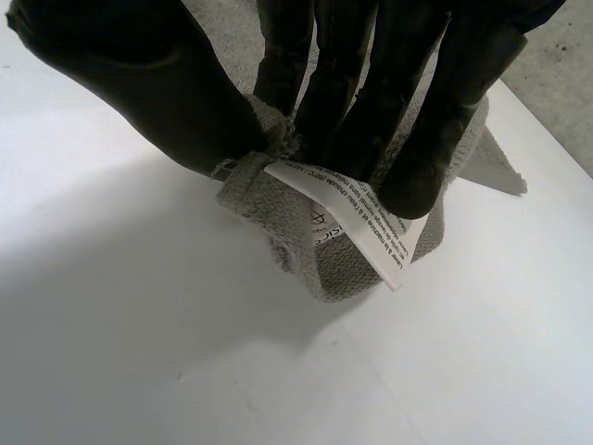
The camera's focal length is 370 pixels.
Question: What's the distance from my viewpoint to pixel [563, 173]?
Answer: 17.6 in or so.

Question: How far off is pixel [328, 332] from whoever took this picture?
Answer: Somewhere near 6.0 in.

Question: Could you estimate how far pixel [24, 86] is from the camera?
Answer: Approximately 5.6 in.

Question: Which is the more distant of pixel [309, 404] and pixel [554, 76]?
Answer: Pixel [554, 76] lies farther out.

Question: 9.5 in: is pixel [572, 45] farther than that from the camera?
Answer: Yep.

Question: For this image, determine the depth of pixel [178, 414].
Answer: I'd say 4.3 in.

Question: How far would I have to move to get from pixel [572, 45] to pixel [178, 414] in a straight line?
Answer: My estimate is 24.8 in.

